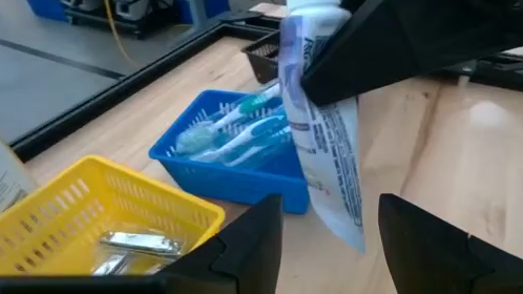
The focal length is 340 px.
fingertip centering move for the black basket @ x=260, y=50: Left 7.0 cm, up 2.6 cm.
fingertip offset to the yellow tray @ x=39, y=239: Left 22.2 cm, down 10.3 cm, forward 13.2 cm.
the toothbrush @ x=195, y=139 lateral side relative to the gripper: Left.
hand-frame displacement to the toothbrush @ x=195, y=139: Left 11.0 cm, down 4.1 cm, forward 20.4 cm.
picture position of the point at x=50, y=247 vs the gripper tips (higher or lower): Lower.
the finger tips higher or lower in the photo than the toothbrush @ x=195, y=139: Lower.
